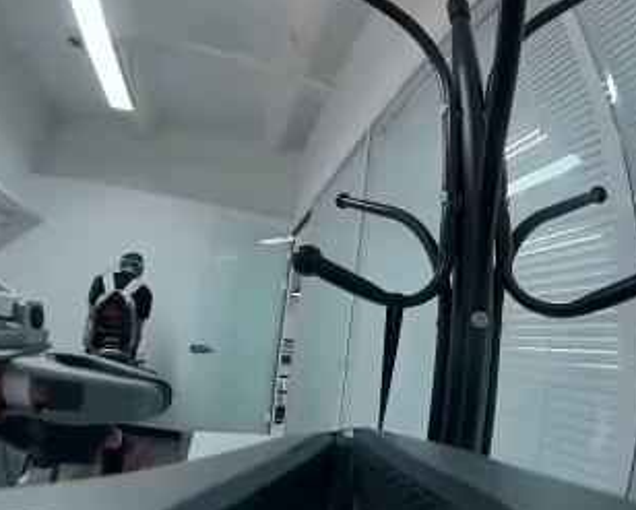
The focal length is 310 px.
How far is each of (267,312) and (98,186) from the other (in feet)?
8.20

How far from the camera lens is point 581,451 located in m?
0.39

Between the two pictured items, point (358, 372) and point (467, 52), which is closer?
point (467, 52)

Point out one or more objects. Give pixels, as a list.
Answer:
- glass wall (566, 329)

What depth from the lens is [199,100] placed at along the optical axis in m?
3.22

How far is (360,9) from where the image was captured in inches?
84.33

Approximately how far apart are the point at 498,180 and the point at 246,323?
3384 millimetres

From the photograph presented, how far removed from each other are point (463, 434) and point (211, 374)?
11.343ft

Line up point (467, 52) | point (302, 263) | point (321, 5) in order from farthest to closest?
1. point (321, 5)
2. point (467, 52)
3. point (302, 263)

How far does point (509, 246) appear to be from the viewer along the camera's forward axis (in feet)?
0.76

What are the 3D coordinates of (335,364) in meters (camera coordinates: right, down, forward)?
(0.095, 0.635, 1.737)

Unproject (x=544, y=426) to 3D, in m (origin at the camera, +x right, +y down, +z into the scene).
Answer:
(0.462, 0.350, 0.487)

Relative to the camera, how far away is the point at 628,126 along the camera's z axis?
41.8 centimetres

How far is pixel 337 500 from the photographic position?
88 mm

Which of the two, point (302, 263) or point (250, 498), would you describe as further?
point (302, 263)

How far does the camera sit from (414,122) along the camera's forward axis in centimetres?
139.2

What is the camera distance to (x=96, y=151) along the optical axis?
3.38 m

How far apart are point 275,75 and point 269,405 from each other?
134.90 inches
